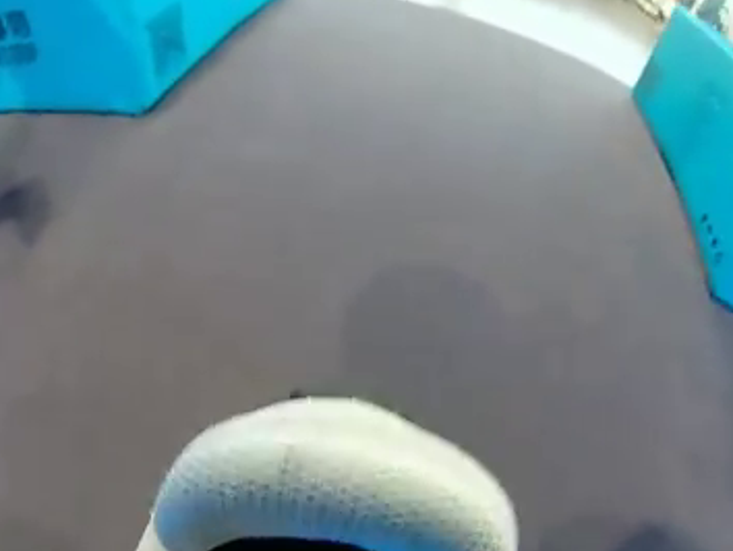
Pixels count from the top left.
[request] So how far away from us is point (x=454, y=440) in this picture? Round it.
[reply] 16 cm
[request] How far is point (x=626, y=110) away from point (x=309, y=390)? Round it.
[reply] 44 cm
[request] How far does point (x=42, y=278) lie from the point of view of this shot? Round it.
[reply] 17 cm
[request] Find how much deeper point (x=626, y=110) is than point (x=143, y=23) in this image. Round it.
[reply] 18 cm
[request] In terms of depth, which comes first from the camera: point (x=516, y=143) or point (x=212, y=328)?
[reply] point (x=212, y=328)
[request] Distance between point (x=143, y=23) and point (x=212, y=328) please
Round it.
[reply] 19 cm
[request] depth of point (x=309, y=390)
Round it.
[reply] 16 cm
